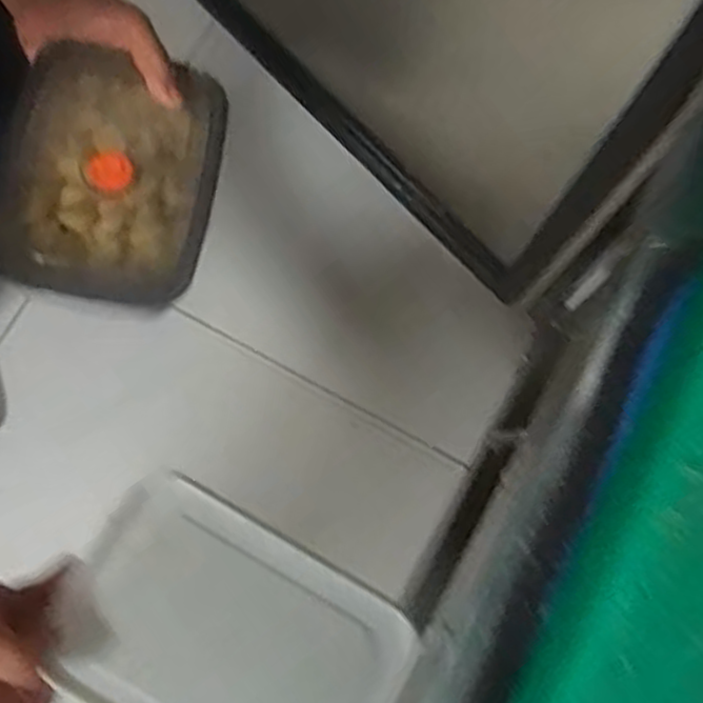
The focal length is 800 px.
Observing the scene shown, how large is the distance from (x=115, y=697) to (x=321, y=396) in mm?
601

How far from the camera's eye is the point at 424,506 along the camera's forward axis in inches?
39.67

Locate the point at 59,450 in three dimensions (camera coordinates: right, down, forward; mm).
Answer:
(-382, 130, 1033)

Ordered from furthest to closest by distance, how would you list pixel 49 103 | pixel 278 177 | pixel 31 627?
pixel 278 177
pixel 49 103
pixel 31 627

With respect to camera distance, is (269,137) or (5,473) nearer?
(5,473)

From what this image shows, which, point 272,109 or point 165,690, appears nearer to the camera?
point 165,690

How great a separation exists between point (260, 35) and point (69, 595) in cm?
67.6

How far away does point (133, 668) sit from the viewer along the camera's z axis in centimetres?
49.0

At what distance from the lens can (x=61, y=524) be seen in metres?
1.00

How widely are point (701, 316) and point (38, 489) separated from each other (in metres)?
0.95

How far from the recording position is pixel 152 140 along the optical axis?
0.55 m

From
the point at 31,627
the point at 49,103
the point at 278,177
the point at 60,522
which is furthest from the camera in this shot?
the point at 278,177

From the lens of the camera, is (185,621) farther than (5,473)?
No

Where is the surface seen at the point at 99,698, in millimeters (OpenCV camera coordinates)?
(-154, 212, 485)

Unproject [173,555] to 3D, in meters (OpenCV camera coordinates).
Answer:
(-0.114, 0.130, 0.507)

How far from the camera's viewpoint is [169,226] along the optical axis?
526 mm

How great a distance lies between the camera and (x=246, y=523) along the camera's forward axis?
51.5 cm

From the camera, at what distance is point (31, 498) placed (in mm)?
998

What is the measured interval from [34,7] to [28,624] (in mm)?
392

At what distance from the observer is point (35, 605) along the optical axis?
0.49m

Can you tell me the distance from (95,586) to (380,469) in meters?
0.57

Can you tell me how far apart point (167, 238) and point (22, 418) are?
0.62m

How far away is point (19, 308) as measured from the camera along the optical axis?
107.2 centimetres
